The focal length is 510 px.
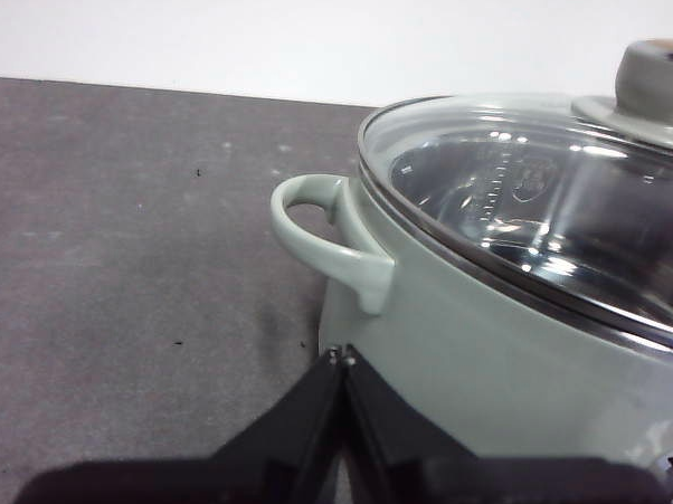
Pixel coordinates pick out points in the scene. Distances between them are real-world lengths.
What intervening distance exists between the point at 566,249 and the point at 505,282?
235mm

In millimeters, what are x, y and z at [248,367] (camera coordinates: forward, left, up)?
(295, 51, -67)

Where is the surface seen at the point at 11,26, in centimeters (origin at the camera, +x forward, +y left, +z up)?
(64.3, 40.7, 28.3)

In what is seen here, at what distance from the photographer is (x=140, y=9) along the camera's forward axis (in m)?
0.664

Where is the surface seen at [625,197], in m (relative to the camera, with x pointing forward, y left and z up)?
(0.331, -0.188, 0.036)

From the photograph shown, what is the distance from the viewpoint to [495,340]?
162 millimetres

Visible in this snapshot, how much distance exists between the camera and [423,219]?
16.7cm

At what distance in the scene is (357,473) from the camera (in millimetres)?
100

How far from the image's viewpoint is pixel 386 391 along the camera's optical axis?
0.102 m

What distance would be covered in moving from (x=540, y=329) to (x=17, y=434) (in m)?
0.239

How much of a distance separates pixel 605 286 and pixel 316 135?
388 millimetres

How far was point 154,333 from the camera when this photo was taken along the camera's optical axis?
30.9 cm

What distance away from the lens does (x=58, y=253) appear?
14.35 inches

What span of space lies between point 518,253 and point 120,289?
10.78 inches

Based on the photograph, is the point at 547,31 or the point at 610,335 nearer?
the point at 610,335

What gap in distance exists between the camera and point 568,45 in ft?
2.607

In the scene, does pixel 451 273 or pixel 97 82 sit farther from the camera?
pixel 97 82

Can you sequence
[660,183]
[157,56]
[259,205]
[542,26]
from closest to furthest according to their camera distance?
[660,183] → [259,205] → [157,56] → [542,26]

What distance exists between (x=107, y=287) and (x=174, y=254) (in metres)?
0.057

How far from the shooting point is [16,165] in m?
0.469

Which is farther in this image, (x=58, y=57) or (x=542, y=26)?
(x=542, y=26)

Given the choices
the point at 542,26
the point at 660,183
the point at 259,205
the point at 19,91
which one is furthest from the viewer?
the point at 542,26

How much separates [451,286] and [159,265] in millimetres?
261
